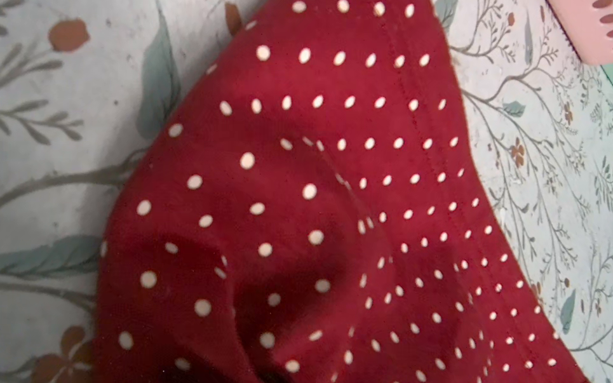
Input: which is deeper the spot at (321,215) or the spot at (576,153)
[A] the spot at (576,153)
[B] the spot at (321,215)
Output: [A] the spot at (576,153)
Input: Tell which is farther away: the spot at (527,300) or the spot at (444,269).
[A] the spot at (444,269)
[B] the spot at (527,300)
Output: [B] the spot at (527,300)
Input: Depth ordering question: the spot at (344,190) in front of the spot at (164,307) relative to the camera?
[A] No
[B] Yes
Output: [A] No
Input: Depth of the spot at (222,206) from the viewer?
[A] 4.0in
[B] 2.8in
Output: [A] 4.0in
